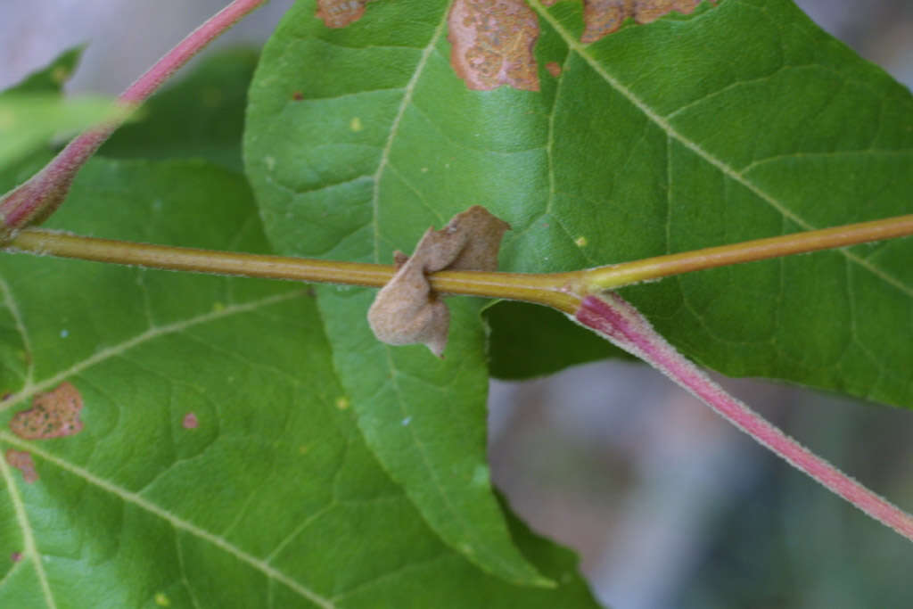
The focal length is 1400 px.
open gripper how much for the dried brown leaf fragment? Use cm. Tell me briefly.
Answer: Around 0.9 centimeters across.
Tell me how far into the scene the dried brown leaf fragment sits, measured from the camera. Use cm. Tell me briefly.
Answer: Roughly 16.5 centimeters.
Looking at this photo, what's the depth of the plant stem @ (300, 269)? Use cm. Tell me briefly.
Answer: The depth is 16.8 centimeters.
